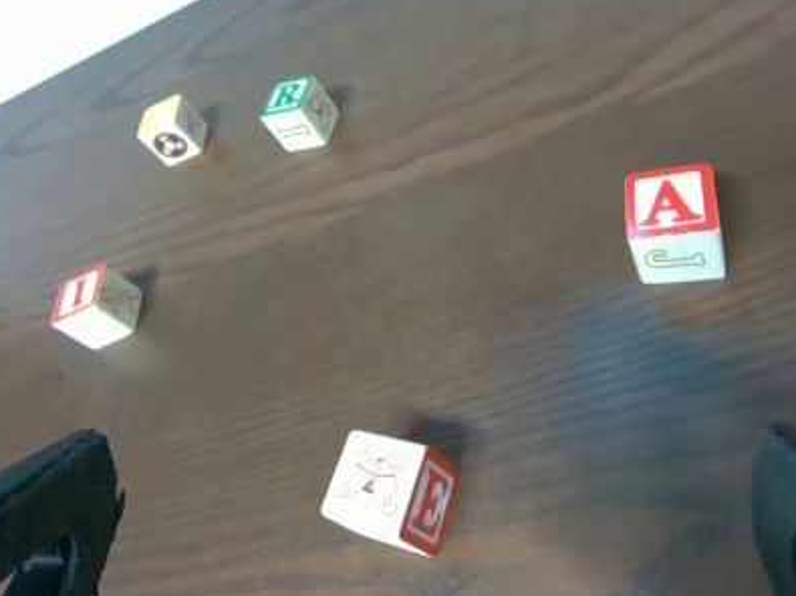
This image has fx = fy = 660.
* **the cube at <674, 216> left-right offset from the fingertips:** Right: 3.3 in
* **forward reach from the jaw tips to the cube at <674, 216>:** 5.3 in
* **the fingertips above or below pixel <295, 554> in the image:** Above
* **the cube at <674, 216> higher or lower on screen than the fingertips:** Higher
